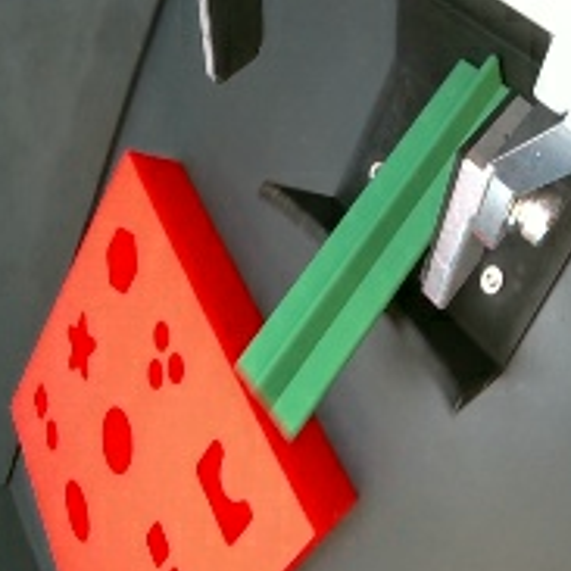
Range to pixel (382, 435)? 28.6 centimetres
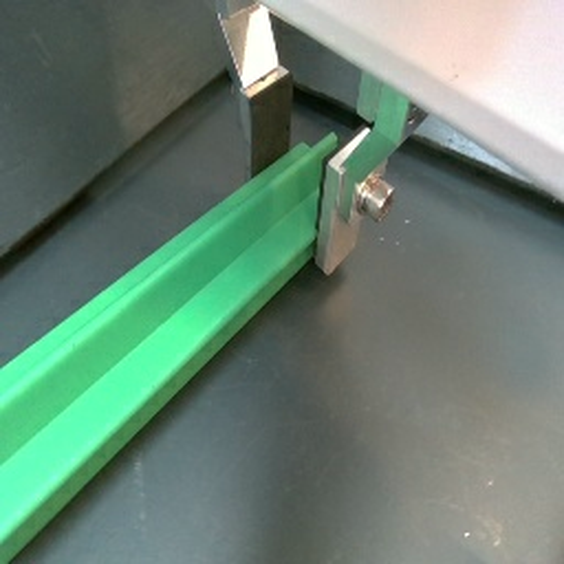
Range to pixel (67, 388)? 10.5 centimetres
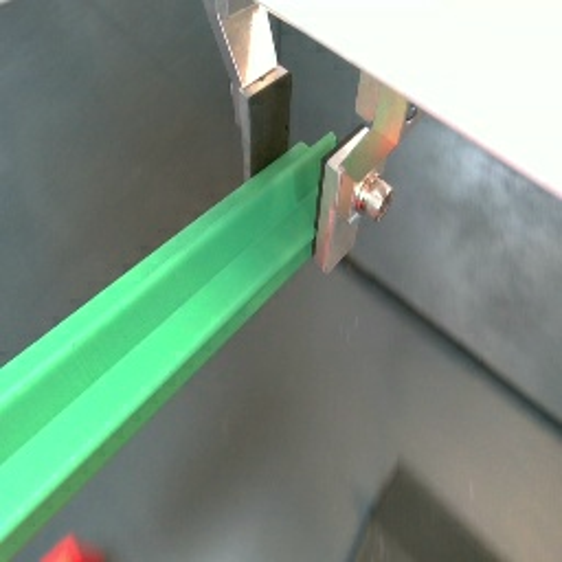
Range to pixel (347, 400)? 29.0 centimetres
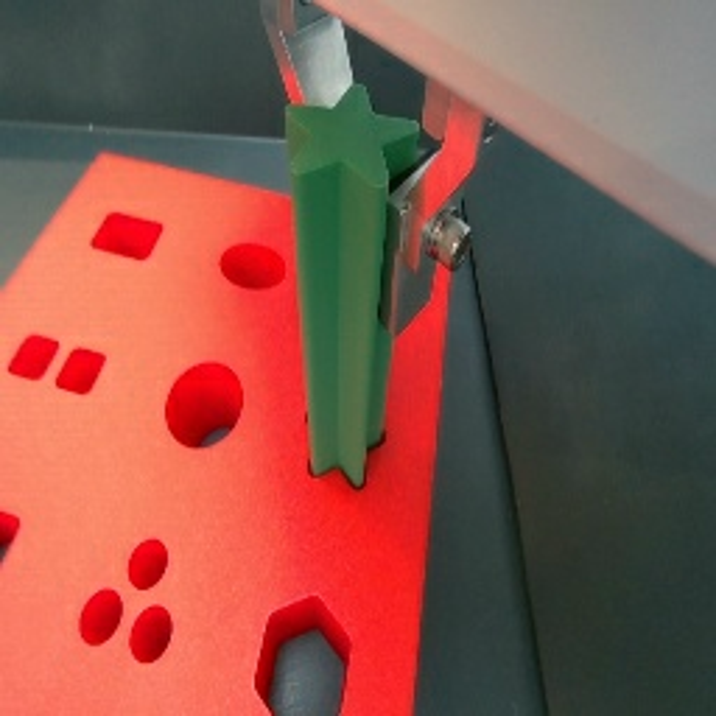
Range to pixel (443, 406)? 26.8 centimetres
